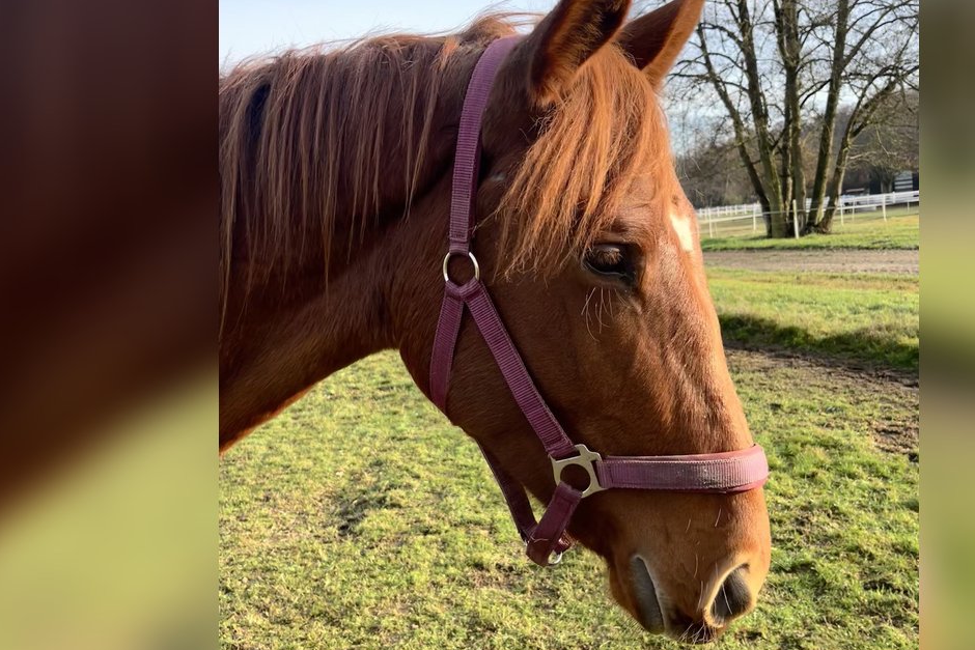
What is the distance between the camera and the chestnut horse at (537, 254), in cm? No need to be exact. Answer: 93
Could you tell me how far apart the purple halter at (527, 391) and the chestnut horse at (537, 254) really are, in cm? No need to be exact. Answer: 16
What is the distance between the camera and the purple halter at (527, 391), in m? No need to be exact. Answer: 0.96
